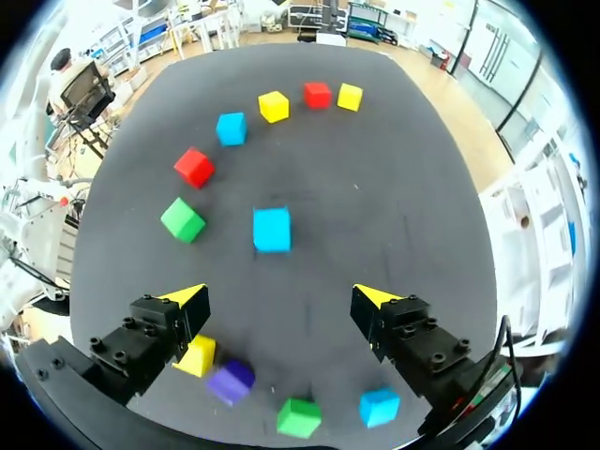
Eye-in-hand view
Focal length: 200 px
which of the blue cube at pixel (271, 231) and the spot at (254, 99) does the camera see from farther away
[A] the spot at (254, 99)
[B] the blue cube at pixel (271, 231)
[A]
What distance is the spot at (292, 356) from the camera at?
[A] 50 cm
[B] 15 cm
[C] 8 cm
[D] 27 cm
[B]
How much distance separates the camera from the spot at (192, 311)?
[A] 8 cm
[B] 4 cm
[A]
